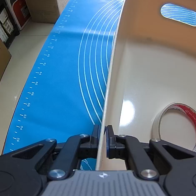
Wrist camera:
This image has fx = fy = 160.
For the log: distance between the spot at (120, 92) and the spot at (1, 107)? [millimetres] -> around 736 millimetres
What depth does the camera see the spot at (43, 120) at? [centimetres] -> around 22.6 centimetres
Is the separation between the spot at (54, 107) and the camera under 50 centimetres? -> yes
